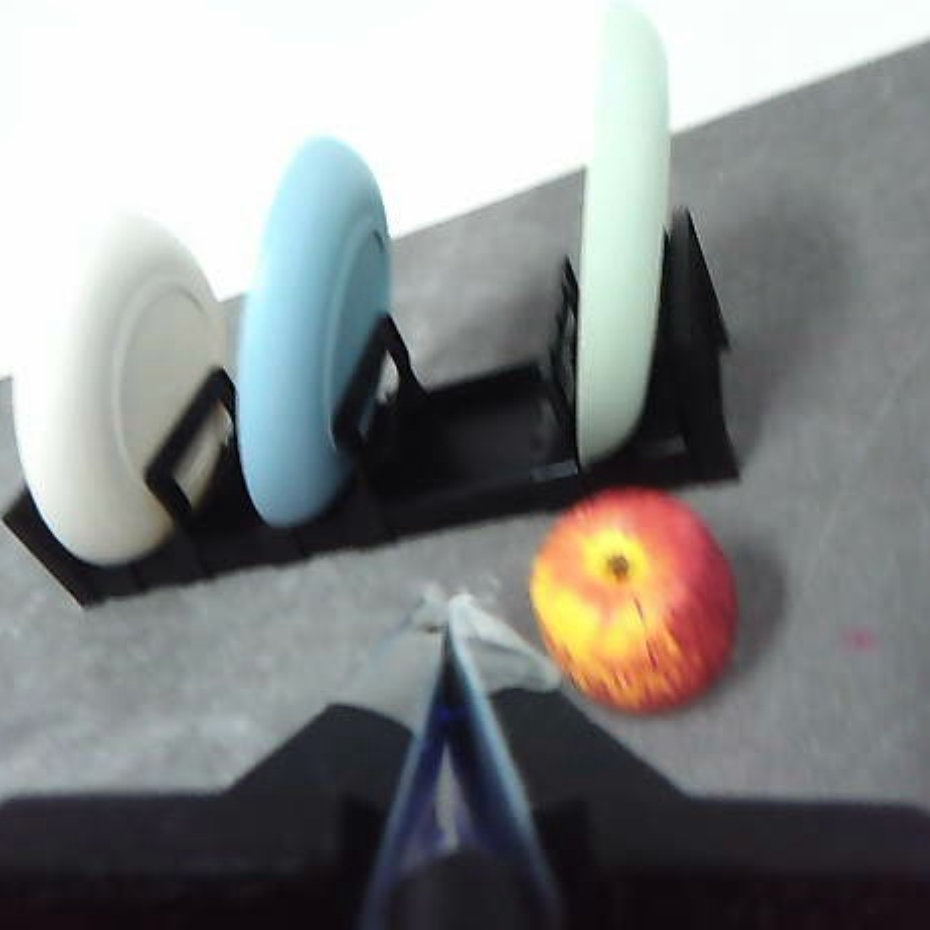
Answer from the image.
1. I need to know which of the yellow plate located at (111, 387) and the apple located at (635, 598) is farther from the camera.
The yellow plate.
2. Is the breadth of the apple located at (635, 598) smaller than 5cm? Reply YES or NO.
NO.
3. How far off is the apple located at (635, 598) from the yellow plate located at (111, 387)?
About 299mm.
